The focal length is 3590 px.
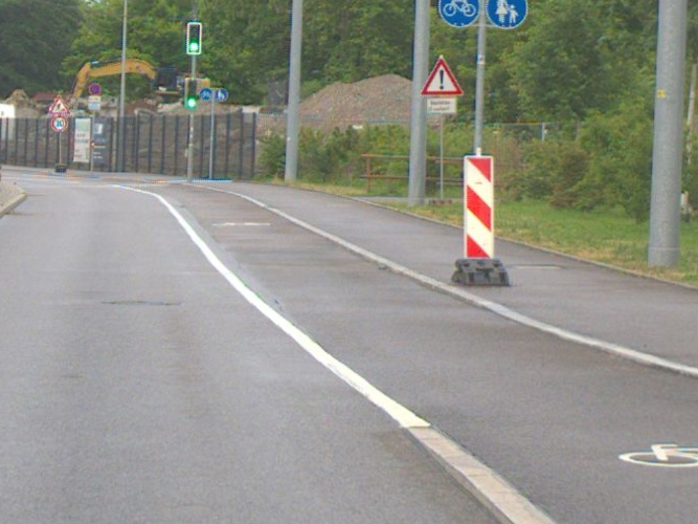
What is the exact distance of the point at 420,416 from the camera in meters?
19.4

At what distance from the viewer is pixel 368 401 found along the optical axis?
66.0ft

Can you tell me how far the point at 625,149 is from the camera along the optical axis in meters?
65.3

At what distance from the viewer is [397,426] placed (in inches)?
738

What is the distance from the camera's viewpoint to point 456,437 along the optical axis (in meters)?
17.9
